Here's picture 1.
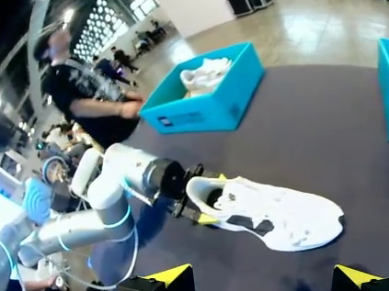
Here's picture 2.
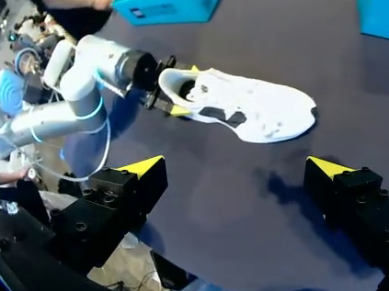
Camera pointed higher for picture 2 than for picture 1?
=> no
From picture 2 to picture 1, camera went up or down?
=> up
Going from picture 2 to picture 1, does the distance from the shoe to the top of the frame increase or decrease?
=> increase
